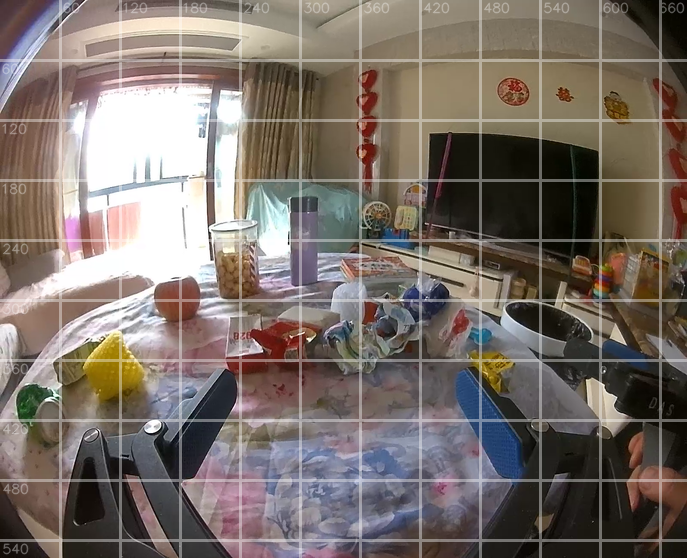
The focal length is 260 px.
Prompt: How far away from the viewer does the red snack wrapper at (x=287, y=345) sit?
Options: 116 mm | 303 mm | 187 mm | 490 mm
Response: 303 mm

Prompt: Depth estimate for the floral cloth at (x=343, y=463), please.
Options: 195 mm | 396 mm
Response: 195 mm

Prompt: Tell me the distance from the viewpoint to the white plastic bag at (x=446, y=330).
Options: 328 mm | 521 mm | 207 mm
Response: 328 mm

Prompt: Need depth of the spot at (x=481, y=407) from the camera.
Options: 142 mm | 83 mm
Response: 83 mm

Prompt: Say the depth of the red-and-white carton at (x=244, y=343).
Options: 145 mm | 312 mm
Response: 312 mm

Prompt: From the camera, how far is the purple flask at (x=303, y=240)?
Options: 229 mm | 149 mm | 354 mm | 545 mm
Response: 545 mm

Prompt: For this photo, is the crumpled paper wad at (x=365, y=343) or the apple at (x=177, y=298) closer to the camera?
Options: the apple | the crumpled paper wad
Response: the crumpled paper wad

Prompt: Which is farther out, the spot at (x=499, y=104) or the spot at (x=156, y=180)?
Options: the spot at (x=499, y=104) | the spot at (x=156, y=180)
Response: the spot at (x=156, y=180)

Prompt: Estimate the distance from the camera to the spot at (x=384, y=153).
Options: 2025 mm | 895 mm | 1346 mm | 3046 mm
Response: 2025 mm

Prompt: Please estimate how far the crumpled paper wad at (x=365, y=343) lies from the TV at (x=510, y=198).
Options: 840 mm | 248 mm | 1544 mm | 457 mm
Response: 1544 mm

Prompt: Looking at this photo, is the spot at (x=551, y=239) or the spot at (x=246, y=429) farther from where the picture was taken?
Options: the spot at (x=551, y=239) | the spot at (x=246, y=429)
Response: the spot at (x=551, y=239)

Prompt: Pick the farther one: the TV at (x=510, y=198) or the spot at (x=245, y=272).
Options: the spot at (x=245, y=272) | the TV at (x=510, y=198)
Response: the TV at (x=510, y=198)

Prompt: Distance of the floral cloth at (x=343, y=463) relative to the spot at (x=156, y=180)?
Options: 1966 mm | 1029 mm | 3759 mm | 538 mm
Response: 3759 mm

